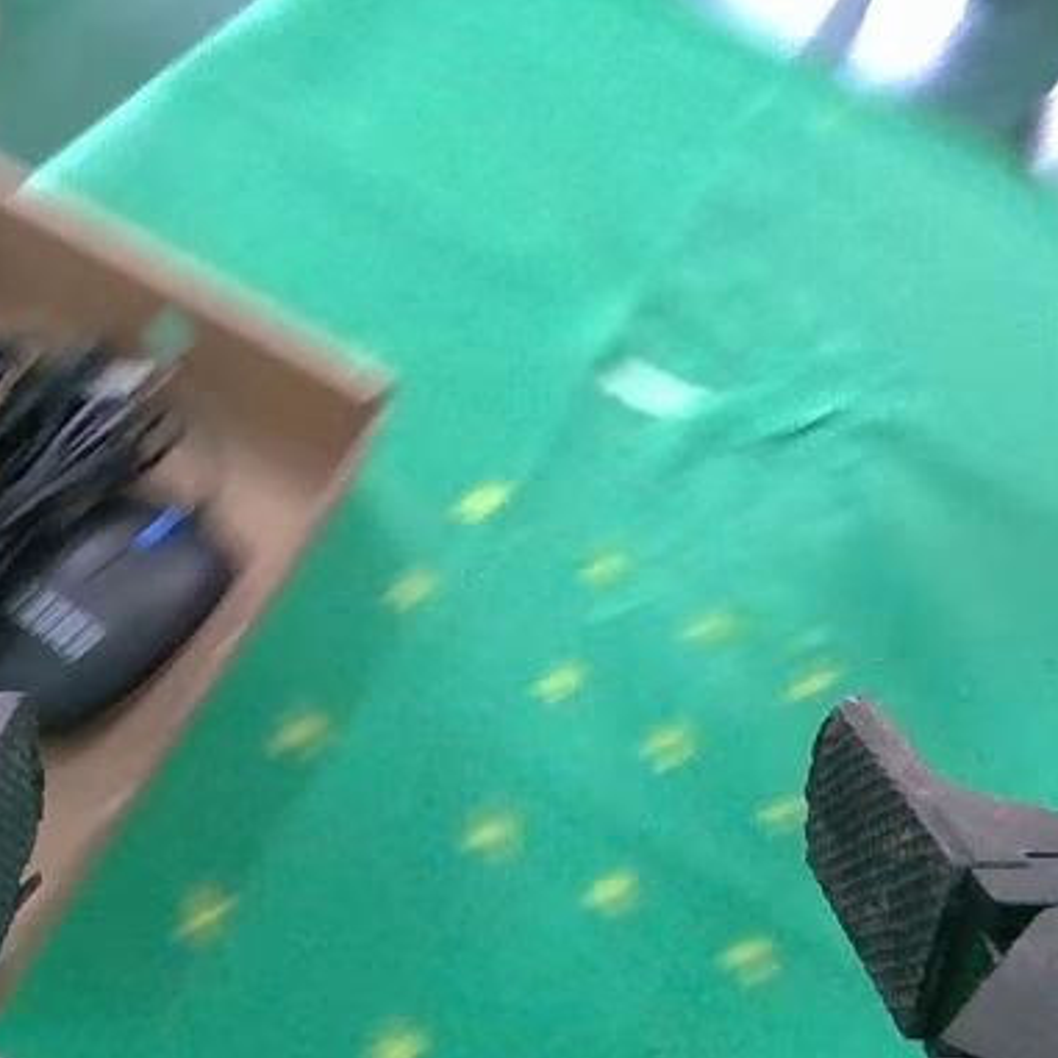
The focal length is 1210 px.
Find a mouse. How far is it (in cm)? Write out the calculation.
Position in the image: (126, 587)
Edges: (41, 555), (157, 671)
Size in pixels = √((157 − 41)² + (671 − 555)²) = 164 px
Real size ≈ 4.9 cm
Depth = focal length × real size / size in pixels = 1210 × 4.9 / 164 = 36.2 cm
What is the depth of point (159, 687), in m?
0.384
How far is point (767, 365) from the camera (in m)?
0.555
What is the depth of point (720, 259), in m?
0.588
